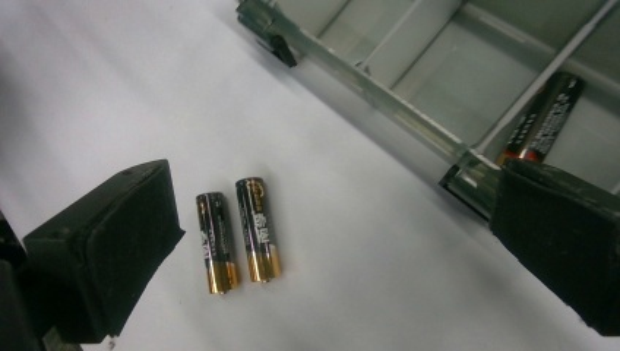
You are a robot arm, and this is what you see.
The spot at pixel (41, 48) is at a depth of 9.2 inches.
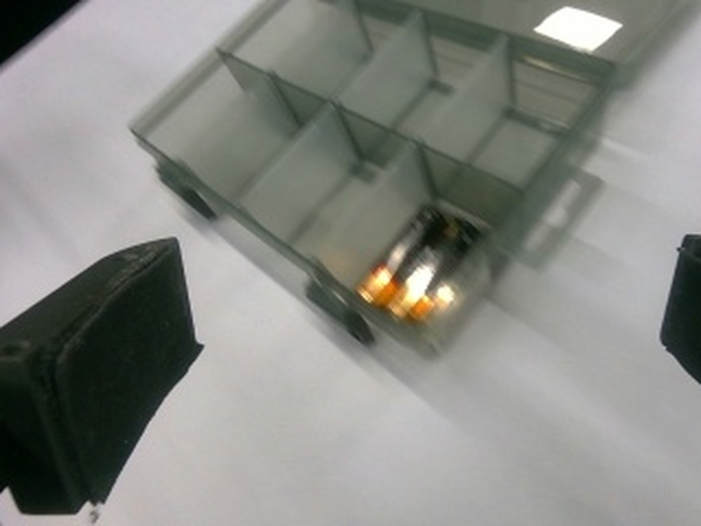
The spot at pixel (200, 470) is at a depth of 7.8 inches.
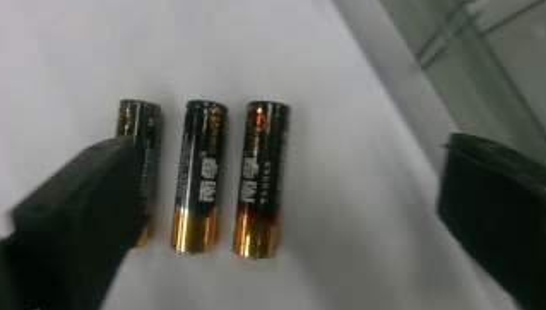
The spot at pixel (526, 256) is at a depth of 2.7 inches.
